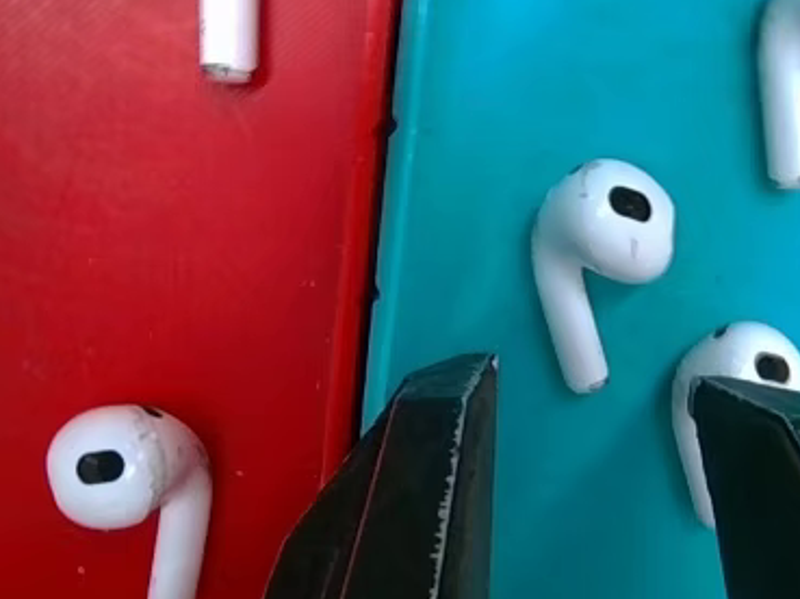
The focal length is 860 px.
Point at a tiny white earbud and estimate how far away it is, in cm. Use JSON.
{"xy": [120, 463], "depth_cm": 9.4}
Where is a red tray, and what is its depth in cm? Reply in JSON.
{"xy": [87, 224], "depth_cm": 10.1}
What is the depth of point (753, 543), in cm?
8.1
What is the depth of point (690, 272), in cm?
11.1
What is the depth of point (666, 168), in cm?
10.8
